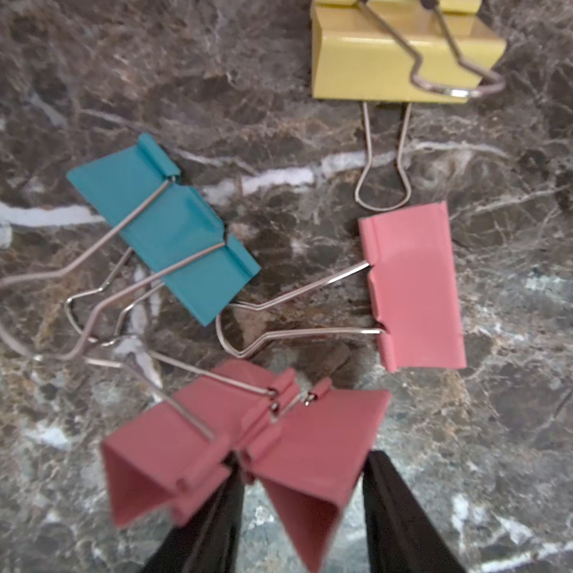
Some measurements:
Query: Break down the path from the hand to the teal clip near 179,225 into its three gripper-frame parts.
Result: The move is 37 mm left, 60 mm up and 30 mm forward.
Query: how much do i slide the jaws over and up or down so they're lined up on the pink binder clip near 408,235
Result: 32 mm right and 56 mm up.
Query: The pink binder clip near 408,235 — how far ahead of the fingertips along the approach axis?
Result: 32 mm along the approach axis.
